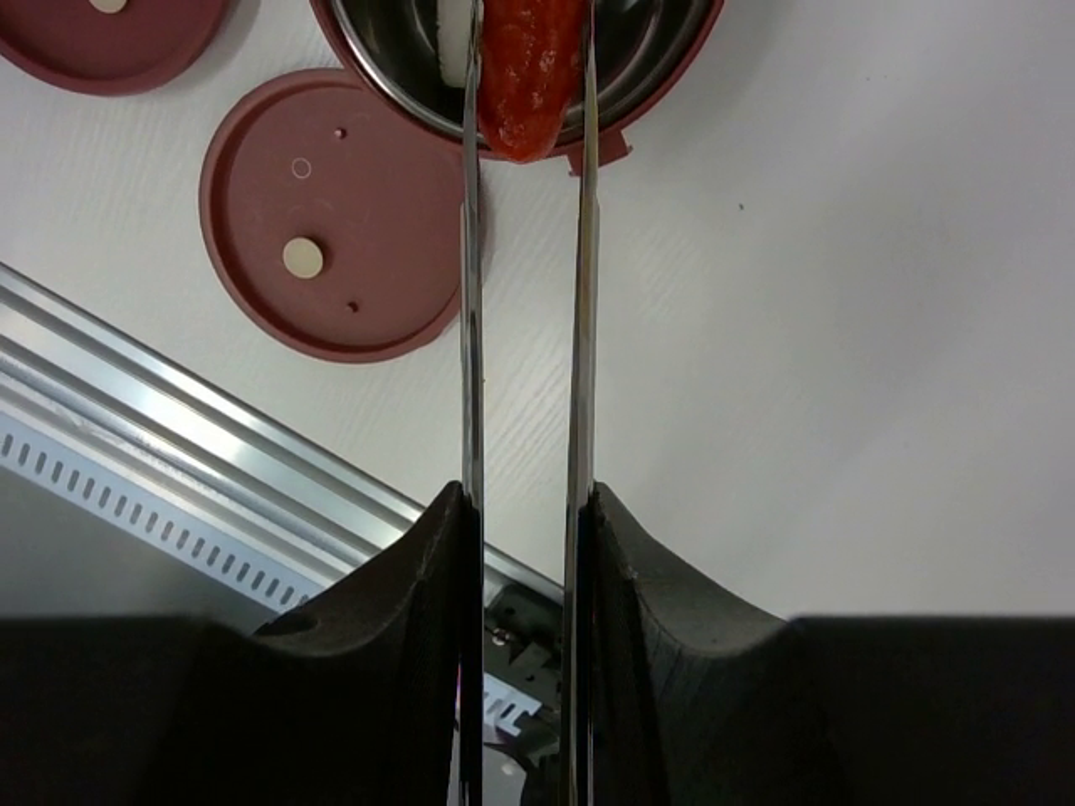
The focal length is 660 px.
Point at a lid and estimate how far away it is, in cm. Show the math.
Position in the image: (330, 200)
Opposite edges: (325, 357), (335, 69)
Apparent size = √((335 − 325)² + (357 − 69)²) = 288 px
Actual size ≈ 14.2 cm
Depth = focal length × actual size / apparent size = 660 × 14.2 / 288 = 32.5 cm
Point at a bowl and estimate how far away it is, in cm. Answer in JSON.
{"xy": [647, 41], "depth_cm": 23.5}
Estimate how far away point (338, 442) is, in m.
0.39
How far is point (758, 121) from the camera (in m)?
0.31
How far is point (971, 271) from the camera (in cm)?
32.5
